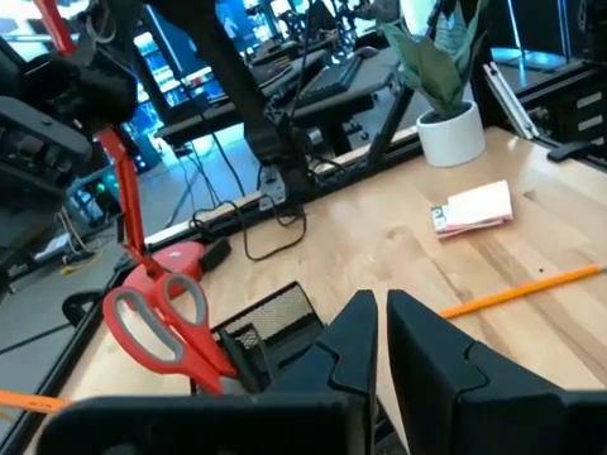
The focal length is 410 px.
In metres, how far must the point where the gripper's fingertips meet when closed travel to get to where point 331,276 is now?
0.397

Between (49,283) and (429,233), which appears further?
(49,283)

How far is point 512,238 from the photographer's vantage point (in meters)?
0.417

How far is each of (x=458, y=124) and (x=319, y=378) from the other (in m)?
0.601

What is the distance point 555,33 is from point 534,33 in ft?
0.791

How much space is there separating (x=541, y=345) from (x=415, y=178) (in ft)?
1.237

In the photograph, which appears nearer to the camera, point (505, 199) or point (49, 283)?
point (505, 199)

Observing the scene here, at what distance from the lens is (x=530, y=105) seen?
669 mm

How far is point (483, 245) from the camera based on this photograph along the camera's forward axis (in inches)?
16.83

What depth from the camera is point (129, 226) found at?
59.3 cm

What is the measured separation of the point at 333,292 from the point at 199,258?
27.0 centimetres

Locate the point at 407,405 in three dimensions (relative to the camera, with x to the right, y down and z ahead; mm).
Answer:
(22, 37, 84)

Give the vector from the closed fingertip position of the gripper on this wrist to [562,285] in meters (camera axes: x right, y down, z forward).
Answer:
(0.206, 0.030, 0.229)

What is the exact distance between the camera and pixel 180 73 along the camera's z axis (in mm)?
1242

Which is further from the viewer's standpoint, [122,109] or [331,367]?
[122,109]

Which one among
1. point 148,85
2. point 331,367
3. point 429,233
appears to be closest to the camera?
point 331,367

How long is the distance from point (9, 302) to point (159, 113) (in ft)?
10.498

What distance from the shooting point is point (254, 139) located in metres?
0.687

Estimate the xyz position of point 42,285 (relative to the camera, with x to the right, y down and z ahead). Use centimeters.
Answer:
(-220.7, 49.0, 364.4)

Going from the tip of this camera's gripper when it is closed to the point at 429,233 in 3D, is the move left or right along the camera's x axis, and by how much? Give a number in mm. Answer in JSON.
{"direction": "right", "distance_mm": 135}

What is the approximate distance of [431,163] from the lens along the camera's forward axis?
0.649 meters

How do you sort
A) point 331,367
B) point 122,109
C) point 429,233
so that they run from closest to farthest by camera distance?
point 331,367 → point 122,109 → point 429,233

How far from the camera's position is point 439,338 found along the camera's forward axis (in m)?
0.074

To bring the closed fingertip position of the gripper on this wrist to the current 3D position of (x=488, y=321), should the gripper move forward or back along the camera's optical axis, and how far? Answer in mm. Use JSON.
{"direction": "forward", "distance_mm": 232}

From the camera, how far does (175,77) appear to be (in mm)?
1258

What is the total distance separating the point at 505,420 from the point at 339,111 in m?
1.092

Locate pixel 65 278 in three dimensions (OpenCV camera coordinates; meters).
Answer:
(-1.974, 0.428, 3.561)
